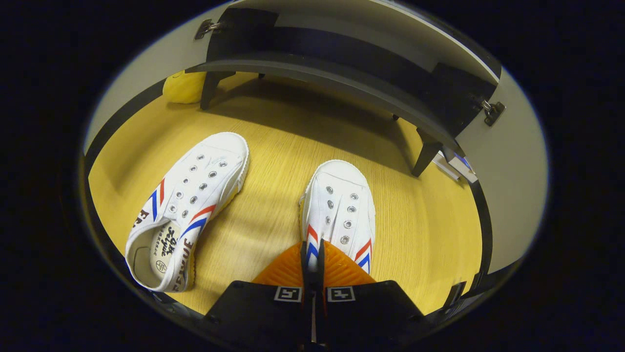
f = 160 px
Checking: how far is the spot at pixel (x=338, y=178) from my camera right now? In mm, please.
About 170mm.
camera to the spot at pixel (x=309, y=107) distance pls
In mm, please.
The depth is 294mm.
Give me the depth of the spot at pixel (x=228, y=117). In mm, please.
Roughly 217mm from the viewpoint.
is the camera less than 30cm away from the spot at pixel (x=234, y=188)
Yes
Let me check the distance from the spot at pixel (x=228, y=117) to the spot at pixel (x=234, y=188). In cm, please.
Roughly 16.5cm in a straight line.
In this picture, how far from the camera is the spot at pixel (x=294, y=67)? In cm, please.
15.0cm.
